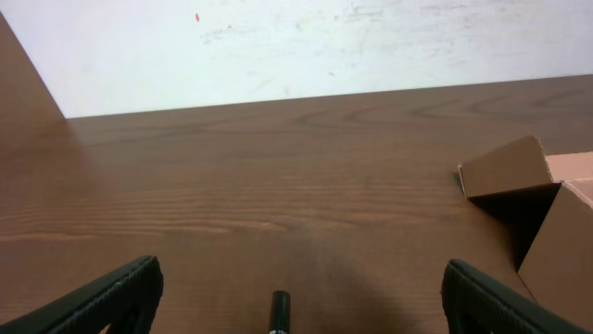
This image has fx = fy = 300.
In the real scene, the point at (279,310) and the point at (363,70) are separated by 45.2 cm, point to point.
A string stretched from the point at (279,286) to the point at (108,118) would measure 56.8 cm.
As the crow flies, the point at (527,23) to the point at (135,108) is 74.4 cm.
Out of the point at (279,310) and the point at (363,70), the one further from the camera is the point at (363,70).
